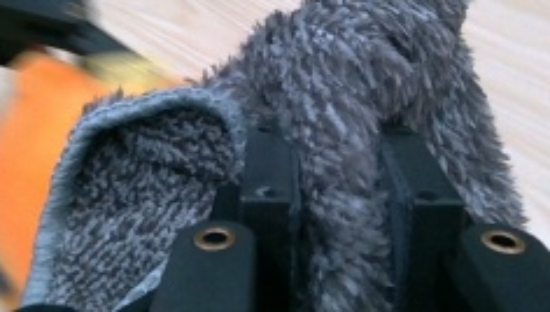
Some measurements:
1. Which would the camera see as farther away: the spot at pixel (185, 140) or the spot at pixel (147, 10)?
spot at pixel (147, 10)
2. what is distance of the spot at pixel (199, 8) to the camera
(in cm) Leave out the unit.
37.3
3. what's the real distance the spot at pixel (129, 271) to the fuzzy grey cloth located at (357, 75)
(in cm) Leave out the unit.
5.3
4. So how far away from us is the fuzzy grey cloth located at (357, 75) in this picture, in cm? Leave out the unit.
8.9
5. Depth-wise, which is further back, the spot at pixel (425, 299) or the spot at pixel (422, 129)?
spot at pixel (422, 129)
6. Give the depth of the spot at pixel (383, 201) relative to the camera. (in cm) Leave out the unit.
8.2
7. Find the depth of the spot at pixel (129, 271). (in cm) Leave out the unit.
9.2
